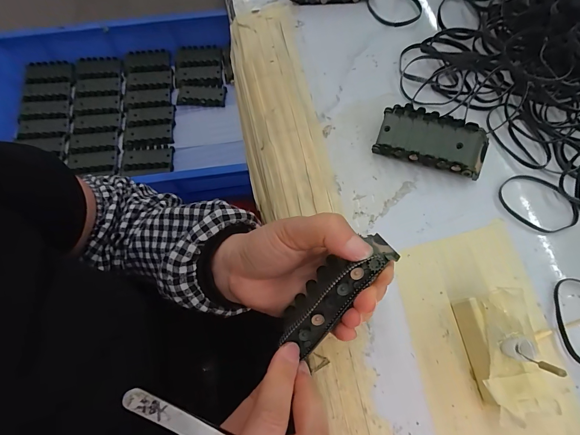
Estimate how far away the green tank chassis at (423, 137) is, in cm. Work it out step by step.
Opposite edges: (381, 125), (485, 154)
Physical size ≈ 10.1 cm
Size in the image = sqrt((485 - 381)^2 + (154 - 125)^2) = 108 px
Focal length ≈ 300 px
Depth = focal length * physical size / size in the image = 300 * 10.1 / 108 = 28.1 cm
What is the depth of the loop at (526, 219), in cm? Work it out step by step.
Opposite edges: (503, 182), (575, 226)
Physical size ≈ 7.6 cm
Size in the image = sqrt((575 - 503)^2 + (226 - 182)^2) = 84 px
Depth = focal length * physical size / size in the image = 300 * 7.6 / 84 = 27.1 cm
